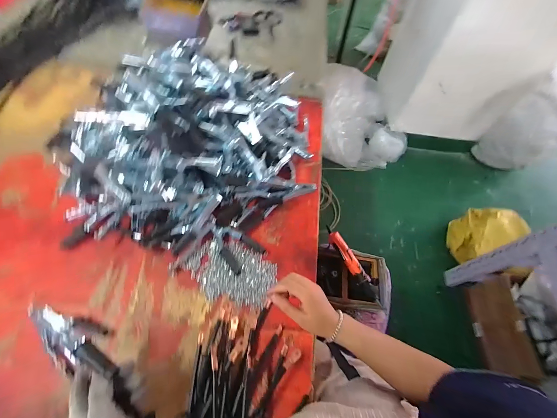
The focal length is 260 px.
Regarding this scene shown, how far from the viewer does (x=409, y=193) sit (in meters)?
1.706

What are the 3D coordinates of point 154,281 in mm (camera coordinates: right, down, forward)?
(-255, 149, 528)

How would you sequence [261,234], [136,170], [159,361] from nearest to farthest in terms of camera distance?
1. [159,361]
2. [136,170]
3. [261,234]

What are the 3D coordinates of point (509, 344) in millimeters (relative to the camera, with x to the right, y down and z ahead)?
(982, 577, 1096)

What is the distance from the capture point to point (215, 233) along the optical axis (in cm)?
57.3

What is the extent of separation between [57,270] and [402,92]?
1956 mm

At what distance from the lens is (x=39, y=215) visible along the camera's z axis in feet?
1.918

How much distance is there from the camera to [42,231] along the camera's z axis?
0.559 m

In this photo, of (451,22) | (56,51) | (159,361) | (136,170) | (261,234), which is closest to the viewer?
(159,361)

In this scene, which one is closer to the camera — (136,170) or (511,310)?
(136,170)

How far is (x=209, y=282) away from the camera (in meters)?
0.531

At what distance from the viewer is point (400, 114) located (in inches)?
67.76

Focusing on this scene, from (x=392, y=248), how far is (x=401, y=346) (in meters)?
1.263

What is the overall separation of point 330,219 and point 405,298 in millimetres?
641

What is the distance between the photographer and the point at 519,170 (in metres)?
1.917

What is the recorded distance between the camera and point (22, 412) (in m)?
0.416

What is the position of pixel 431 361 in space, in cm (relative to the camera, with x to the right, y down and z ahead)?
(23.2, 23.1, 38.9)

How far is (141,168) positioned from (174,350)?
35.4 cm

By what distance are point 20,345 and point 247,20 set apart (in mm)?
1270

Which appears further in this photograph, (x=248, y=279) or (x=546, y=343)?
(x=546, y=343)

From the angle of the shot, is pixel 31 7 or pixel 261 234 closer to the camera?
pixel 261 234

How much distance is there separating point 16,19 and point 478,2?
1.934 meters

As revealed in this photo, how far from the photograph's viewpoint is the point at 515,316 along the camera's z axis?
3.459 feet
